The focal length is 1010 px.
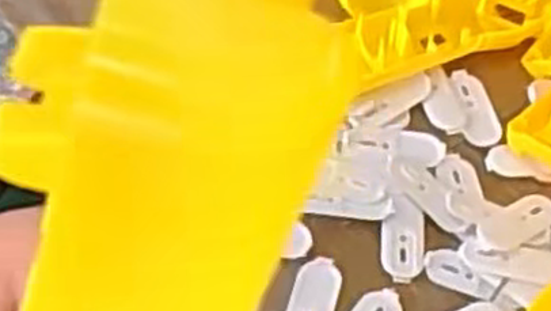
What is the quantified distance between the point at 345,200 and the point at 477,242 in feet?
0.211

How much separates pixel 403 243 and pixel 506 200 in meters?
0.061

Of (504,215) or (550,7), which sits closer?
(504,215)

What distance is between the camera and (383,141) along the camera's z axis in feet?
1.656

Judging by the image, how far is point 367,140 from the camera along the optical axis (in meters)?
0.505

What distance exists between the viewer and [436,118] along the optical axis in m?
0.520

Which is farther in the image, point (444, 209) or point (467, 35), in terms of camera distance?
point (467, 35)

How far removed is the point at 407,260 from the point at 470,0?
6.55 inches

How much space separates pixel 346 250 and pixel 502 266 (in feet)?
0.235

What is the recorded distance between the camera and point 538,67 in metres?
0.531

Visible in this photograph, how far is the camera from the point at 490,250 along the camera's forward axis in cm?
46.4

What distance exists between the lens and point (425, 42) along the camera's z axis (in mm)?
537

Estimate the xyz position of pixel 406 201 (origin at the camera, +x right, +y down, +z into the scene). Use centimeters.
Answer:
(6.2, 2.2, 48.2)

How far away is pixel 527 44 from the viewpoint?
55.2cm

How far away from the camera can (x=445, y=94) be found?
20.95 inches

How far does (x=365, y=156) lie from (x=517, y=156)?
0.078m

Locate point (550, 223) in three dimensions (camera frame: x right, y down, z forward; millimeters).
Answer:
(131, 32, 479)

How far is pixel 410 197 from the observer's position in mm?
485

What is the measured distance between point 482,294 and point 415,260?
3.4 centimetres

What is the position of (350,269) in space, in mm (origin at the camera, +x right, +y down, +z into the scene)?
(34, 52, 462)

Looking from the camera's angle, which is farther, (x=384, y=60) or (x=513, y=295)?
(x=384, y=60)
